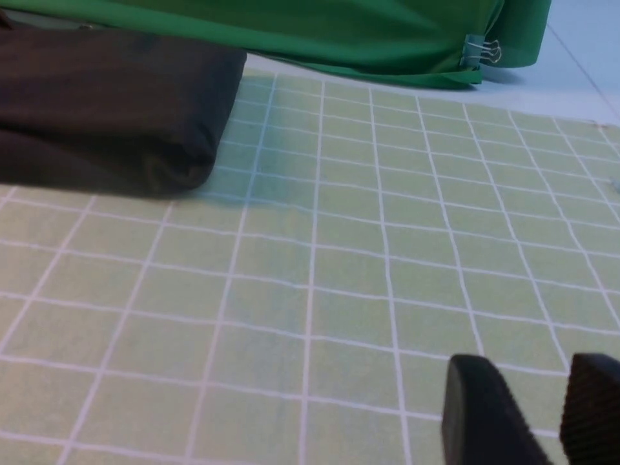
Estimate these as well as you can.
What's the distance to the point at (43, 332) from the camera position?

Maybe 28.9 centimeters.

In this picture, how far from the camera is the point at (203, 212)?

Looks like 39.2 centimeters.

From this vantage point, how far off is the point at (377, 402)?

Roughly 28.5 centimeters from the viewpoint.

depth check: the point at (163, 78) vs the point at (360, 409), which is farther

Farther: the point at (163, 78)

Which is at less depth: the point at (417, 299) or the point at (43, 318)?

the point at (43, 318)

